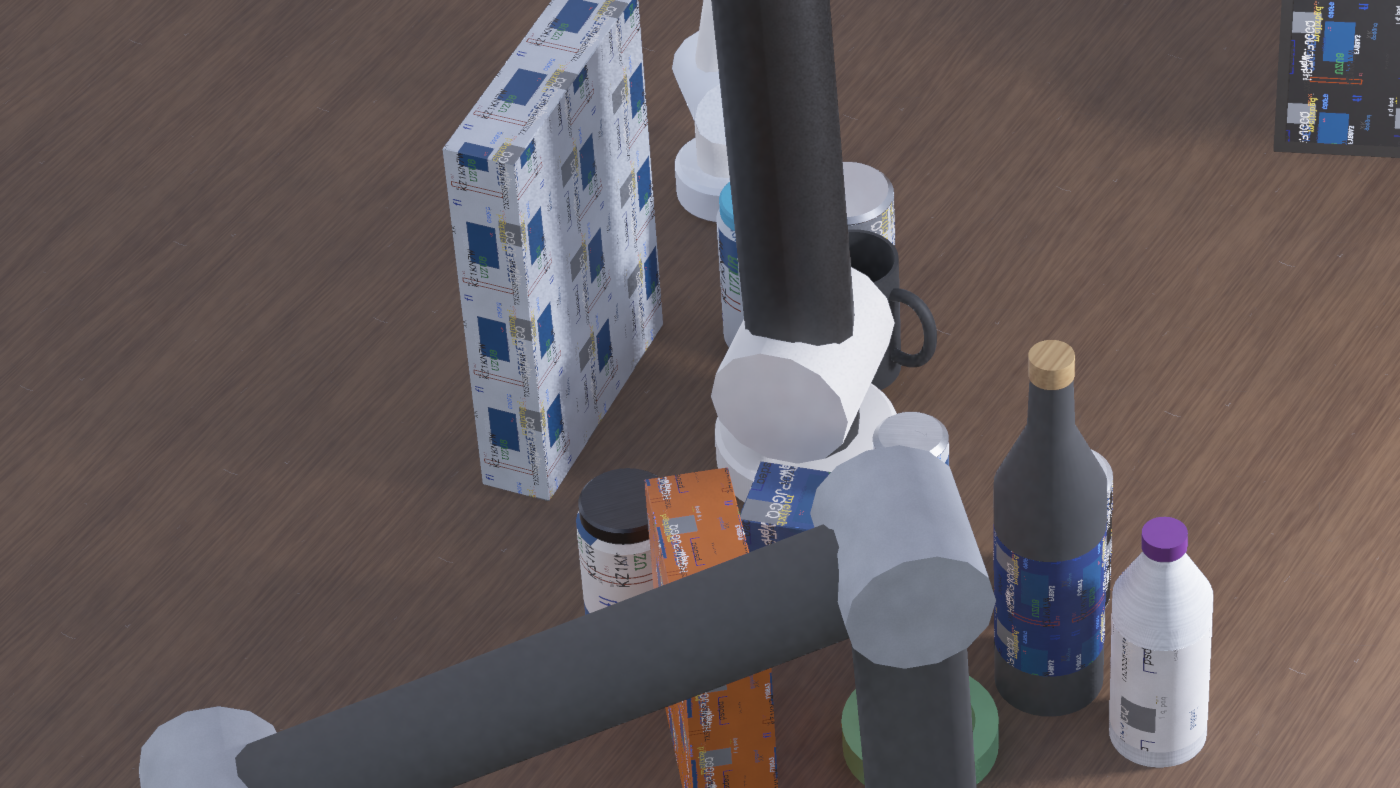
the box seen at [555, 240] depth from viewpoint ... 9.5 ft
nearest pick (the surface at [774, 101], the surface at [242, 745]) ... The surface at [242, 745]
sensor-to-bottle seen at [1050, 551] distance ... 8.9 ft
the surface at [917, 199] camera depth ... 10.6 ft
the surface at [651, 32] farther than the surface at [1143, 606] by ... 2.4 ft
the surface at [237, 318] depth (from camera) ... 10.4 ft
the surface at [233, 605] camera distance ... 9.6 ft
